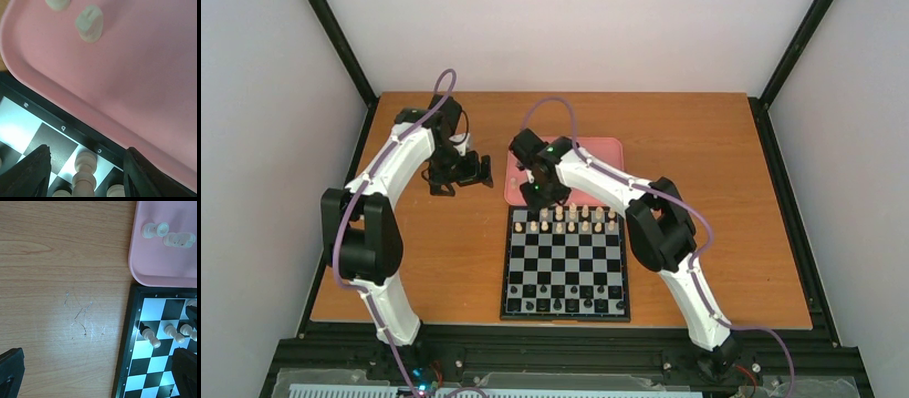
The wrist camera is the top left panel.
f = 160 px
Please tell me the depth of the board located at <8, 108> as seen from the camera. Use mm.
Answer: 112 mm
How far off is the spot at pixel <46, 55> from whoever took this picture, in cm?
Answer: 12.0 cm
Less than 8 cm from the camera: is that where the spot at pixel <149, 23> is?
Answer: No
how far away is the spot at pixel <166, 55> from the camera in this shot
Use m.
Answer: 0.122 m
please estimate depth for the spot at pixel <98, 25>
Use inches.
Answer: 3.7 in
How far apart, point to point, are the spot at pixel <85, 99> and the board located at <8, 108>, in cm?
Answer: 5.7 cm
